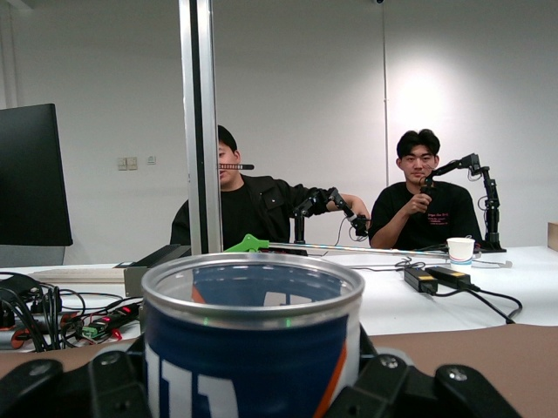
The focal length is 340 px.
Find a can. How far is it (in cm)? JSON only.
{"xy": [253, 344], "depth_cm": 9.0}
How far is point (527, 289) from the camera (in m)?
0.756
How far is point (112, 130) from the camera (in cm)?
325.5
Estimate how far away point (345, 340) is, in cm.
10.4
